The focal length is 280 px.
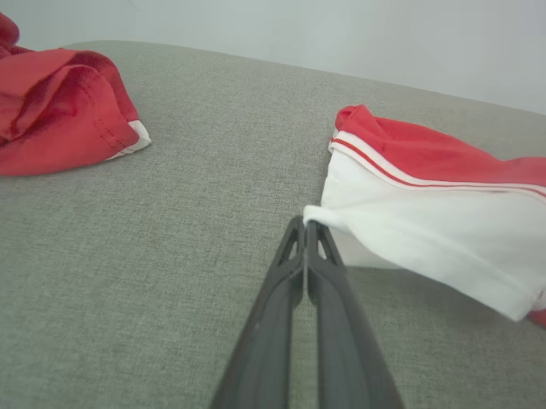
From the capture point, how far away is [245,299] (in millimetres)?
144

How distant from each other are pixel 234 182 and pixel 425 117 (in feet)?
0.723

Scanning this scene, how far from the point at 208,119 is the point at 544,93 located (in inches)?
26.62

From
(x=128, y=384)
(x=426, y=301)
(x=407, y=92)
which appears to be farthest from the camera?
(x=407, y=92)

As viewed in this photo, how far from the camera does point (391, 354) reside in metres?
0.128

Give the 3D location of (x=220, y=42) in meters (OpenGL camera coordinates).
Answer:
(-0.101, 0.314, -0.555)

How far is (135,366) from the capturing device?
0.412 feet

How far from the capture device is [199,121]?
0.800 ft

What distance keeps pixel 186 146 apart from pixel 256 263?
4.49 inches

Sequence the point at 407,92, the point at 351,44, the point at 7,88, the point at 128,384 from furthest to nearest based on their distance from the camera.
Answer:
the point at 351,44 > the point at 407,92 > the point at 7,88 > the point at 128,384

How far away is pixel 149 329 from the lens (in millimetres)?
135

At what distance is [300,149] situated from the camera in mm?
223

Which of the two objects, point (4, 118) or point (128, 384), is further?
point (4, 118)

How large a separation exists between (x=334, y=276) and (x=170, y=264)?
4.31 inches

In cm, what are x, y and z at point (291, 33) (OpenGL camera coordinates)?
(3.5, 32.1, -52.3)

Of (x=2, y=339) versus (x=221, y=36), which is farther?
(x=221, y=36)

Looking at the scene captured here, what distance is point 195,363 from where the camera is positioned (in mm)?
126

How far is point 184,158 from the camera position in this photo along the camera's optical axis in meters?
0.209

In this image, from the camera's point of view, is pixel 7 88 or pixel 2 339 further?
pixel 7 88

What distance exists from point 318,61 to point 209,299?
0.536 meters

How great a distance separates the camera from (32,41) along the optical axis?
608 millimetres

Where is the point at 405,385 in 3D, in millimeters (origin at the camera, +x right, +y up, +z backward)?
(61, -85, -117)

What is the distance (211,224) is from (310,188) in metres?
0.071
